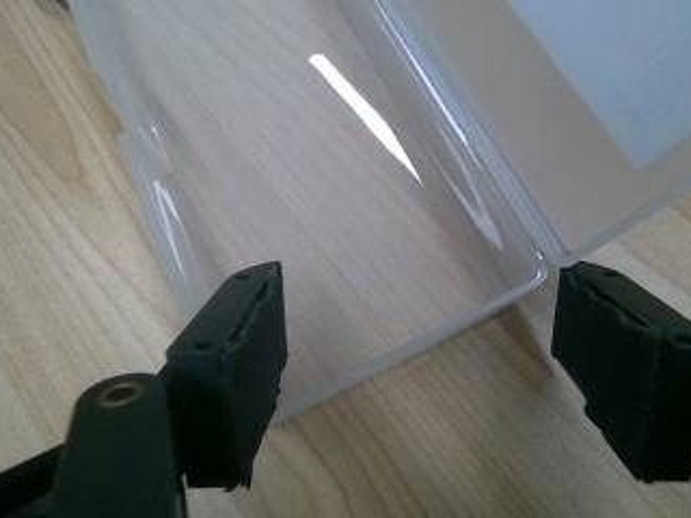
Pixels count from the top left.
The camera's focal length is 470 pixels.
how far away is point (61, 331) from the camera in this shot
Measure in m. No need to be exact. Its depth is about 0.12 metres.
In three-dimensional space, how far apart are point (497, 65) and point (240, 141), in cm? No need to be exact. Estimated: 8 centimetres.
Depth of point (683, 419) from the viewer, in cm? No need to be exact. I'd say 6 centimetres.
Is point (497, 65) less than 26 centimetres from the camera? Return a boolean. True
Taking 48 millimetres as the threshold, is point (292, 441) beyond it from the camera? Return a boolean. True
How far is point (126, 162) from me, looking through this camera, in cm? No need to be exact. The camera is 13 centimetres from point (126, 162).
